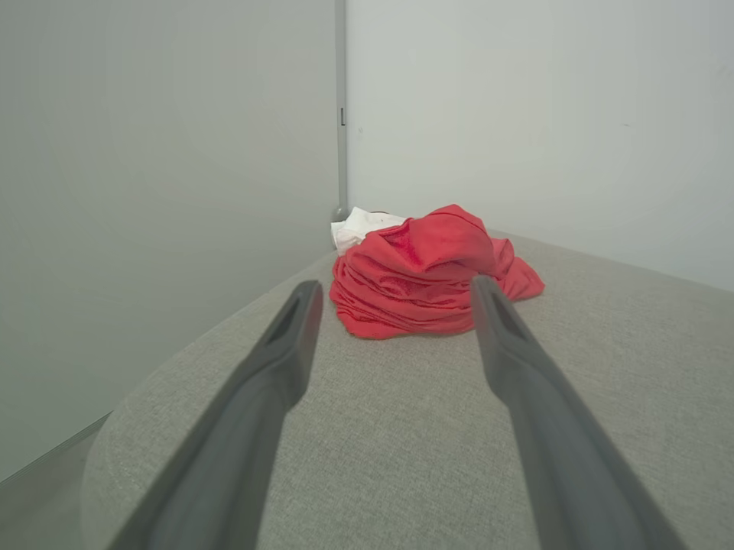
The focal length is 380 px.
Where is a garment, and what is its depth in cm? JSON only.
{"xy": [423, 276], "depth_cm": 29.6}
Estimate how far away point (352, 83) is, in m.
0.81
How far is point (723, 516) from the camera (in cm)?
20.5
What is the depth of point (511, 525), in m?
0.21
